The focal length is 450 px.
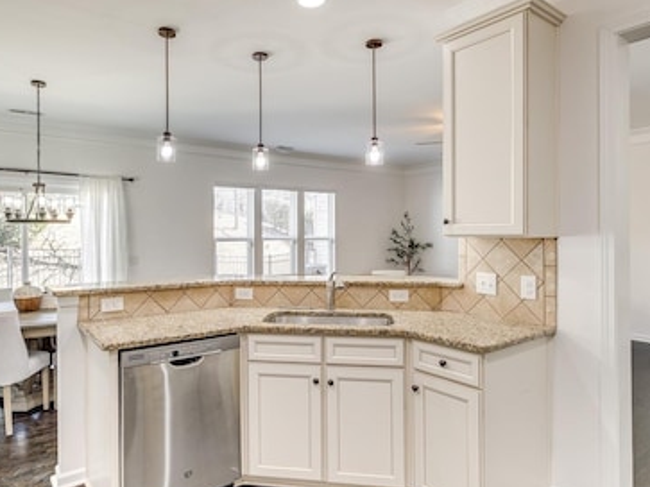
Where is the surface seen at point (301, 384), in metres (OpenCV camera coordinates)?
(-0.14, 0.74, 2.42)

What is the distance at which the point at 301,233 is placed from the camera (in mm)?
7508

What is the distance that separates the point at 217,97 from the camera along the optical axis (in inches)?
165

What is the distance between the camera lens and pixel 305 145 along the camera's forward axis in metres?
6.64

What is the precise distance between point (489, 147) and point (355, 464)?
1.76 metres

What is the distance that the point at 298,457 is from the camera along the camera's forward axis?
244cm

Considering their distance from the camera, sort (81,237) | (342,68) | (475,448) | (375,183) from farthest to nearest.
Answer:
(375,183) > (81,237) > (342,68) > (475,448)

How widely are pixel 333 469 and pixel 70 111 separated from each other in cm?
430

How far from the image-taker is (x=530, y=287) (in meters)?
2.47

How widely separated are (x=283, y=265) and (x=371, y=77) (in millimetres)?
4155

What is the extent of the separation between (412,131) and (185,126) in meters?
2.81

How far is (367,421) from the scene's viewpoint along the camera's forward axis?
239 cm

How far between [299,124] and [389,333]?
3.58m

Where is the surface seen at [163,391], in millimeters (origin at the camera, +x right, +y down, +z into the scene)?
(-795, 719, 2162)

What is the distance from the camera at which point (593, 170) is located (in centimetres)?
223

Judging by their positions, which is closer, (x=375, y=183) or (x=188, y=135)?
(x=188, y=135)

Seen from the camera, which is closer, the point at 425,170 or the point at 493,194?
the point at 493,194

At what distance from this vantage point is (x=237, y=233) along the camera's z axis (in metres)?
6.76

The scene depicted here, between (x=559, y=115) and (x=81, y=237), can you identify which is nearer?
(x=559, y=115)

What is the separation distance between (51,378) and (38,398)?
0.63ft

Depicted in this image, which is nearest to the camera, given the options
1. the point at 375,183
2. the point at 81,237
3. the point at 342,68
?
the point at 342,68

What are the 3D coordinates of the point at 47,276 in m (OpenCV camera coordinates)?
(-3.21, 0.38, 4.97)

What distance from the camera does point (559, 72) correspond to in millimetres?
2335
